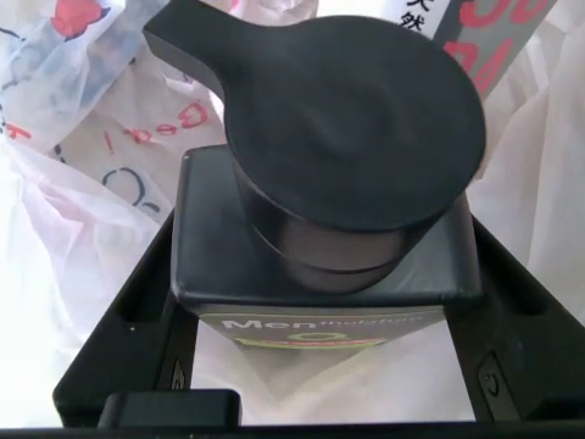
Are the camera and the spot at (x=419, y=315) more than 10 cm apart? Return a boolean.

False

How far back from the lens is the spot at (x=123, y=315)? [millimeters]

80 mm.

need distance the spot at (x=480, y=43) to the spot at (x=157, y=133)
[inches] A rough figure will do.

6 in.

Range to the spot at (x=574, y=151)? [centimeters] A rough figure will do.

15 cm.

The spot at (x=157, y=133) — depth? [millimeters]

207 mm.

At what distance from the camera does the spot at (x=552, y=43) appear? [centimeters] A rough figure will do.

17 cm.

